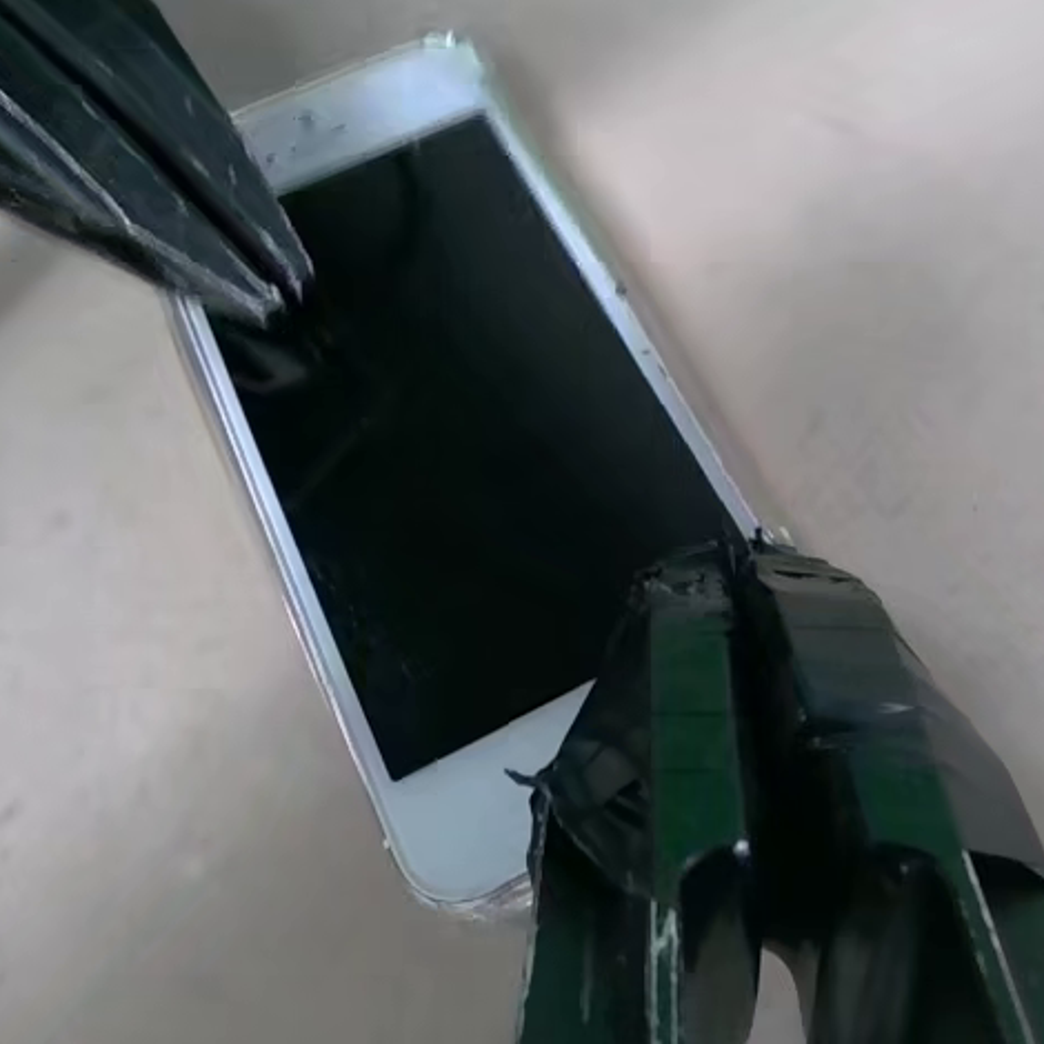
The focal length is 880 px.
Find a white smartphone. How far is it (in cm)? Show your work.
Pixel: (465, 443)
Opposite edges: (271, 545), (667, 374)
Apparent span = √((667 − 271)² + (545 − 374)²) = 431 px
True span ≈ 5.6 cm
Depth = focal length × true span / apparent span = 880 × 5.6 / 431 = 11.4 cm
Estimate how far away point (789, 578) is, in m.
0.080
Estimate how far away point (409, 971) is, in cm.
9.6
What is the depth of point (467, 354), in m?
0.118
